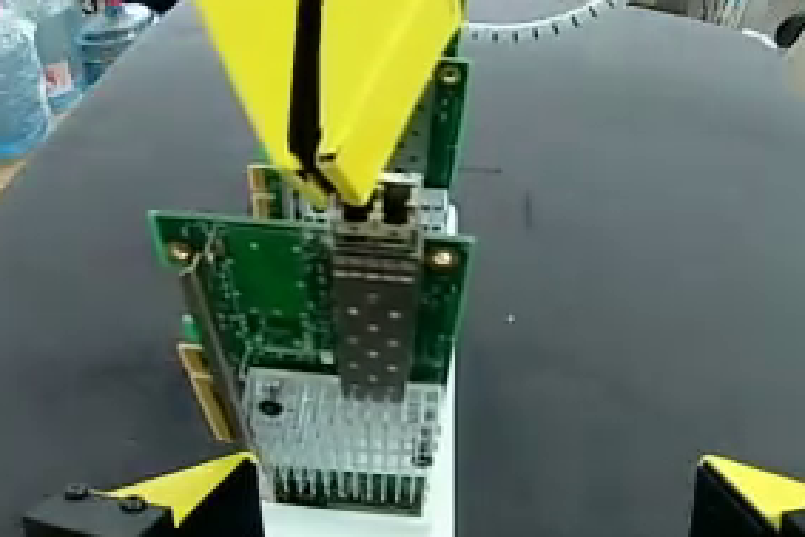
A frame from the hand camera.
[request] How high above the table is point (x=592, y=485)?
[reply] 0.0 cm
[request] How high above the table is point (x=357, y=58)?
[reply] 18.3 cm
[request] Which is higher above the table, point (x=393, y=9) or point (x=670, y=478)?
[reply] Point (x=393, y=9)
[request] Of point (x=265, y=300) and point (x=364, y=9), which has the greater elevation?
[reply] Point (x=364, y=9)
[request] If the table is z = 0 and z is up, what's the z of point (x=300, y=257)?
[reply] 14.1 cm
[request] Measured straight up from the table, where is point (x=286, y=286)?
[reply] 13.3 cm
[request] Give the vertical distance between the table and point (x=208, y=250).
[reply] 14.2 cm
